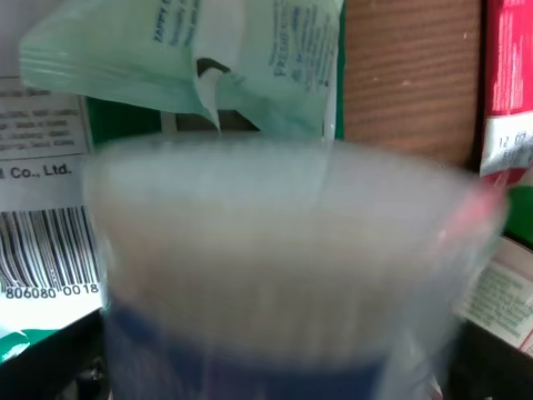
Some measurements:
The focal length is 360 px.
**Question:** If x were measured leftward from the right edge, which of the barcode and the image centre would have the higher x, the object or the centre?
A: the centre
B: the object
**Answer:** B

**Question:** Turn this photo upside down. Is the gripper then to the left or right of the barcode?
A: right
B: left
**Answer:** B

